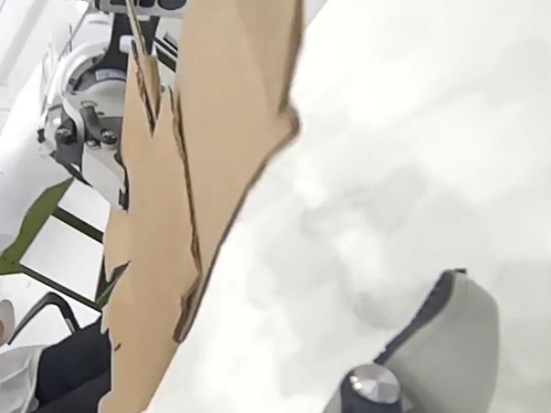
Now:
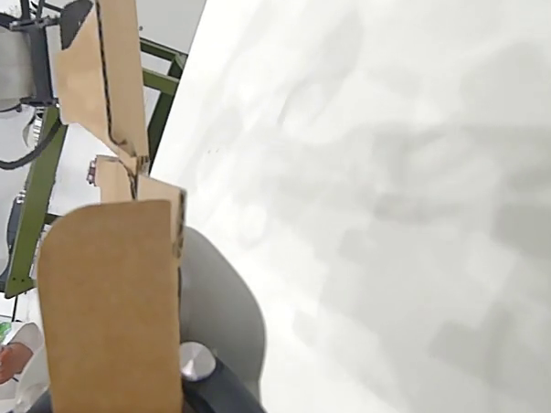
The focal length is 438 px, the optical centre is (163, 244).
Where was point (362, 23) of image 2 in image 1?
[408, 166]
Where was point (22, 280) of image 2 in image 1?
[12, 262]
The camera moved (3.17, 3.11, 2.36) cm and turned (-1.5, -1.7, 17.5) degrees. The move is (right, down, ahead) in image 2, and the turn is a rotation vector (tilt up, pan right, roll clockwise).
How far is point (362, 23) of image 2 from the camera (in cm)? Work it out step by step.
Match in image 1: (408, 166)
Lens distortion: small
With the camera's turn undone = (408, 166) rotated by (1.5, 1.7, -17.5) degrees = (389, 79)
Disparity in y = 79 - 23 = 56 px
Pixels from centre = 79 - 244 = -165 px
Depth = (focal length * move down - pixels from centre * move ahead) / disparity = (438 * 3.11 - (-165) * 2.36) / 56 = (1362.18 - (-389.4)) / 56 = 1751.58 / 56 = 31.3 cm
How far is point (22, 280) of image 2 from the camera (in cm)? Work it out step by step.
Match in image 1: (12, 262)
Lens distortion: small
With the camera's turn undone = (12, 262) rotated by (1.5, 1.7, -17.5) degrees = (37, 293)
Disparity in x = 37 - 22 = 15 px
Pixels from centre = 37 - 163 = -126 px
Depth = (focal length * move right - pixels from centre * move ahead) / disparity = (438 * 3.17 - (-126) * 2.36) / 15 = (1388.46 - (-297.36)) / 15 = 1685.82 / 15 = 112.4 cm
